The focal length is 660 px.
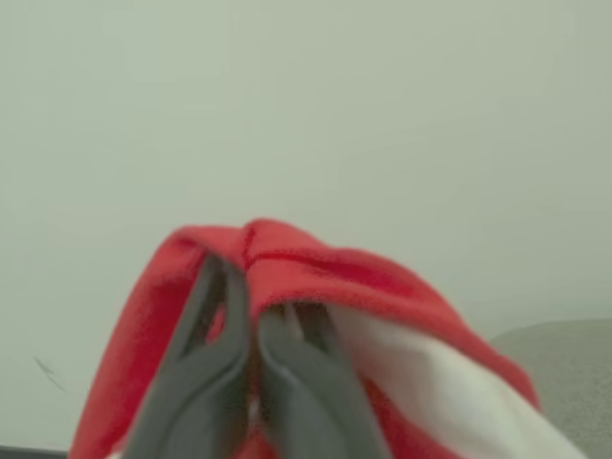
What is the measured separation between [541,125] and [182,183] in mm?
330

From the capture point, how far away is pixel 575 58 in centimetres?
54.9

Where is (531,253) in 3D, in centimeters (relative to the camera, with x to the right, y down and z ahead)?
(20.1, 2.1, 62.1)

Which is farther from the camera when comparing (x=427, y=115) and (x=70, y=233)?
(x=70, y=233)

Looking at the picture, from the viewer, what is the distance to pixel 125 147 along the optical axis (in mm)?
650

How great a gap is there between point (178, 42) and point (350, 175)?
0.661 ft

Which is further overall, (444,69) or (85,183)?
(85,183)

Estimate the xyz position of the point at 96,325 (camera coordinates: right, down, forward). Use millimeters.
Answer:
(-243, 111, 744)

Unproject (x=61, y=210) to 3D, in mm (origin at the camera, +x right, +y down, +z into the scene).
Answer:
(-266, -21, 694)

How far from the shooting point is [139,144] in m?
0.65

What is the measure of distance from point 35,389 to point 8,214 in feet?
0.79

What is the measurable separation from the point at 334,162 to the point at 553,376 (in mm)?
264

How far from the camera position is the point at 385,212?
63.0cm

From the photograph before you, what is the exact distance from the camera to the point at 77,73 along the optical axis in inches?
24.72

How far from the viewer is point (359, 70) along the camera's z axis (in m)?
0.58

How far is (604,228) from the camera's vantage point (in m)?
0.60

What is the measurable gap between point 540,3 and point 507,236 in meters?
0.20

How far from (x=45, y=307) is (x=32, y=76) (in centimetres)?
27.4

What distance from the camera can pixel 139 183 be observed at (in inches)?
26.14

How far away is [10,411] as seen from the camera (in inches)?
32.54
